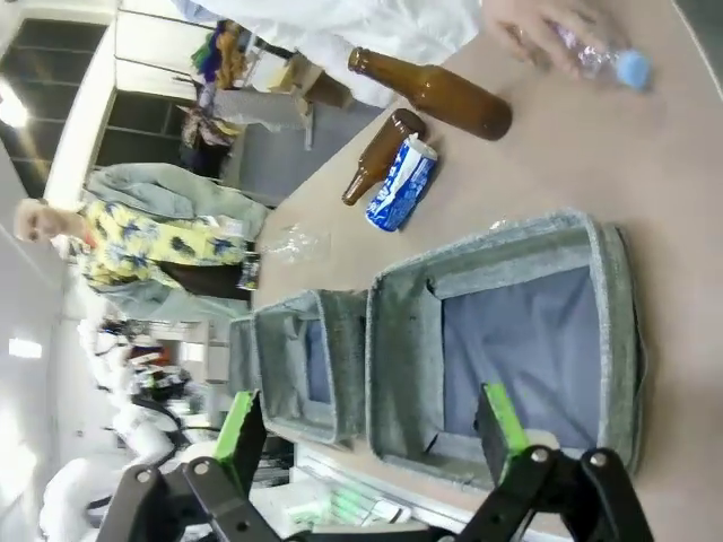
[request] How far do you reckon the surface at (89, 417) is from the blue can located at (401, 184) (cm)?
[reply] 535.5 cm
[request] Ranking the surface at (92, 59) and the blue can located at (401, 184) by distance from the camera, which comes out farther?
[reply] the surface at (92, 59)
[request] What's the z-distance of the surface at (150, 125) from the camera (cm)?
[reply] 456.2 cm
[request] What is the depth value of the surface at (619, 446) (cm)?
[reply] 23.2 cm
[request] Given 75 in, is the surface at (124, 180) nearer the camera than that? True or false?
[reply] true
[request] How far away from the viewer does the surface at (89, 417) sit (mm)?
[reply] 4137 mm
